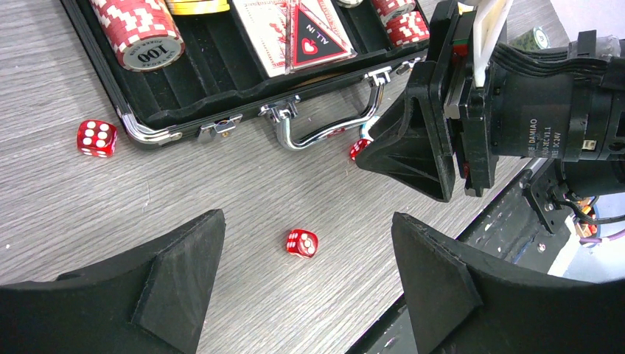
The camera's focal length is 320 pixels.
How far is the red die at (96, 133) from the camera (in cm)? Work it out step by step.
Physical span ≈ 2.1 cm
Edge pixels: (93, 155), (99, 121)
Span in the image = sqrt((99 - 93)^2 + (155 - 121)^2) = 35 px
Distance = focal length * physical span / span in the image = 320 * 2.1 / 35 = 19.2 cm
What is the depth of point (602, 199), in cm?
48.4
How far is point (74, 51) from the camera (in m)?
0.201
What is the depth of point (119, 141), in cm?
20.2
